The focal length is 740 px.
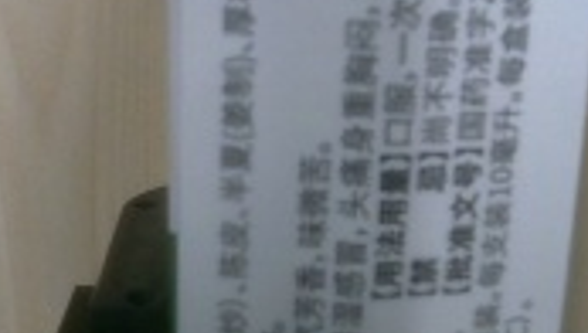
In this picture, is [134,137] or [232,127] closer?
[232,127]

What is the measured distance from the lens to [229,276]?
59 mm

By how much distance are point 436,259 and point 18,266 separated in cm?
13.7

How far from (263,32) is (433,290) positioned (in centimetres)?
2.5

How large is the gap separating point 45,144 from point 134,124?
21 mm

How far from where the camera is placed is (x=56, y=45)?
0.17m

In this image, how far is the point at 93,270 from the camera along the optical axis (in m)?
0.17

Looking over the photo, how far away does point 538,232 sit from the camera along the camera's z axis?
0.206 feet

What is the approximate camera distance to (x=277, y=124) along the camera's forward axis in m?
0.06

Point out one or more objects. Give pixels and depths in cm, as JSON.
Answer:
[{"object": "box", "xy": [389, 127], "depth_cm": 5.7}]

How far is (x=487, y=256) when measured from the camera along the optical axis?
6.2 centimetres

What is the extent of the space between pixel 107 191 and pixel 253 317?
0.12m

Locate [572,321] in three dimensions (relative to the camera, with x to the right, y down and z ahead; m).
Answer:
(0.071, 0.040, 0.198)

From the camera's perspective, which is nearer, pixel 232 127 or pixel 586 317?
pixel 232 127

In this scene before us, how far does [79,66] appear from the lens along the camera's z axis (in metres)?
0.17

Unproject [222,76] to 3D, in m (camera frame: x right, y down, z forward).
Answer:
(-0.005, -0.007, 0.056)

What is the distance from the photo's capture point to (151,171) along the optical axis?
0.17m

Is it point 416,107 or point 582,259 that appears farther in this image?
point 582,259
